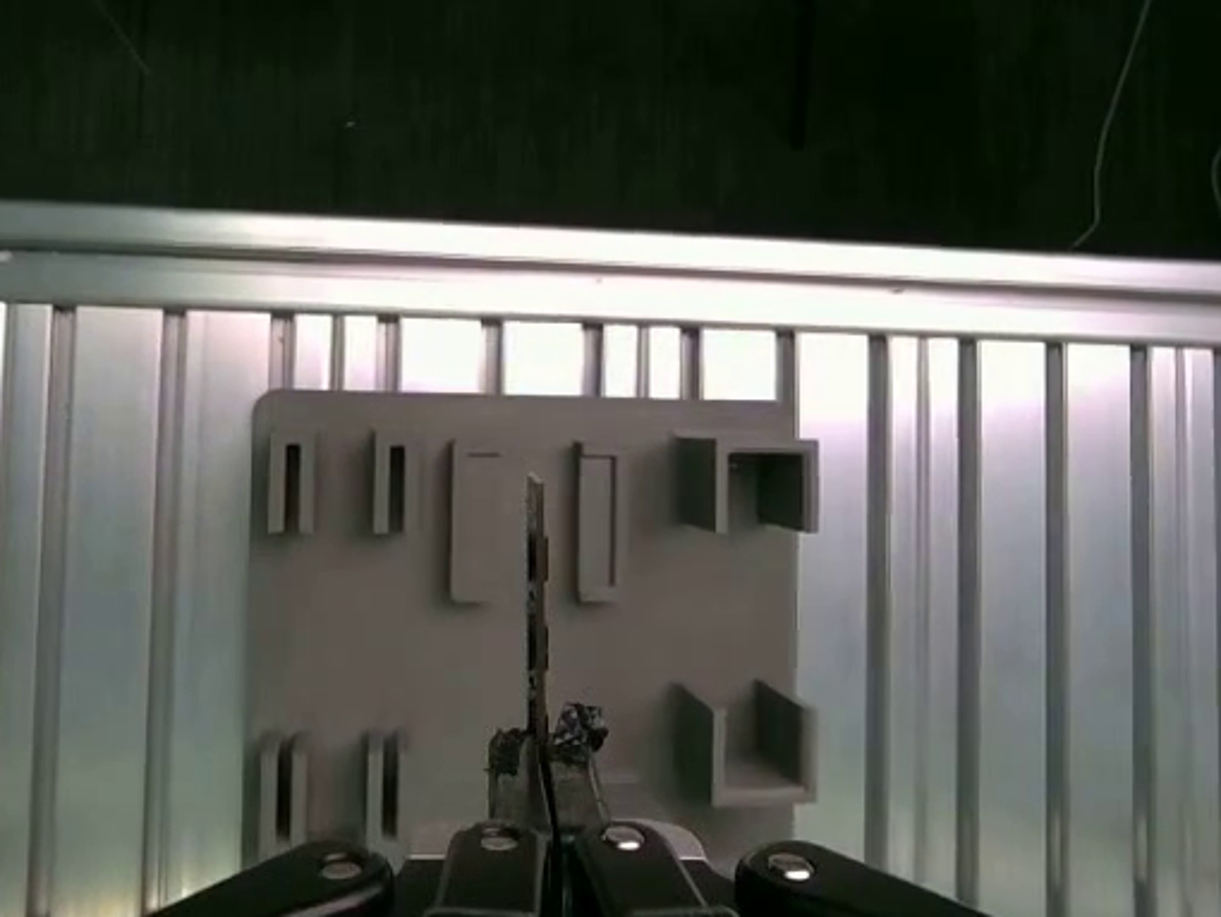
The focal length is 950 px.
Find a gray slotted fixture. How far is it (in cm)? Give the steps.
Location: (389, 494)
Edge pixels: (249, 624), (794, 634)
Apparent span = √((794 - 249)² + (634 - 624)²) = 545 px
True span ≈ 20.7 cm
Distance = focal length × true span / apparent span = 950 × 20.7 / 545 = 36.1 cm
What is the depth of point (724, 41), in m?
1.197
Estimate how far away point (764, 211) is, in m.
1.189
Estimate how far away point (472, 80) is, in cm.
115.3
